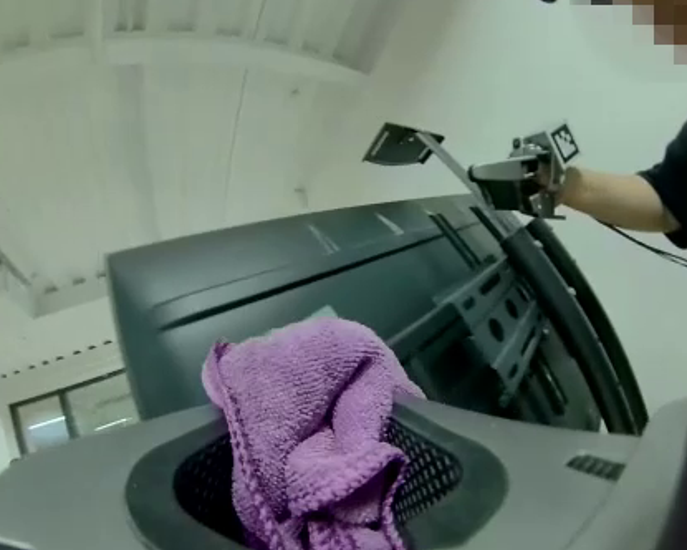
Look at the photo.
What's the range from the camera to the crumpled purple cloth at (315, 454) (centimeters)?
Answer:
The depth is 8.0 centimeters.
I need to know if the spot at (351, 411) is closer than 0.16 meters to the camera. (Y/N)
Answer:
Y
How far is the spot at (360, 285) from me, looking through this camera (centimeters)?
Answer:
30.9 centimeters, roughly.
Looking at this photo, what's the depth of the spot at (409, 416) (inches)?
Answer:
Around 3.3 inches.
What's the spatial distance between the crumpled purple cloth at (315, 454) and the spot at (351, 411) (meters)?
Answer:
~0.021 meters
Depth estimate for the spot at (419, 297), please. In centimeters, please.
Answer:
I'd estimate 33.6 centimeters.
